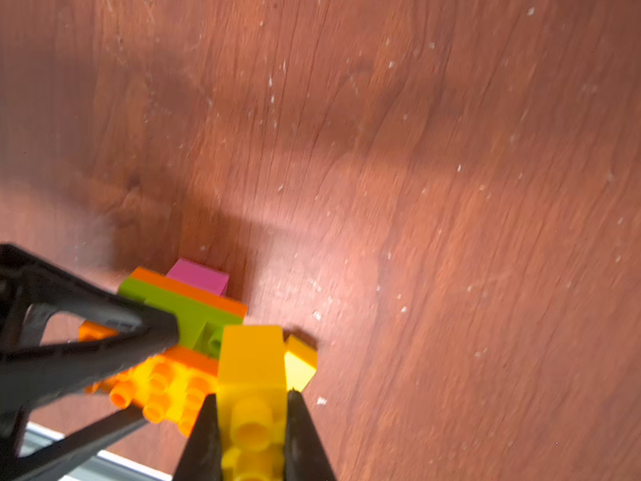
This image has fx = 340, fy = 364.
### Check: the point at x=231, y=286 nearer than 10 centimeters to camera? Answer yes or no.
no

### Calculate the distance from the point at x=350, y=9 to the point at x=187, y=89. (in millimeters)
85 millimeters

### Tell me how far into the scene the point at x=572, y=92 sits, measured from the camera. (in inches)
6.5 inches

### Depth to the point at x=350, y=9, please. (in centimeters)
15.2 centimeters

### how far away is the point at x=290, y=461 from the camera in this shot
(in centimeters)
6.6 centimeters

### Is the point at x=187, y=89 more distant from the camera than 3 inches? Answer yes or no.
yes

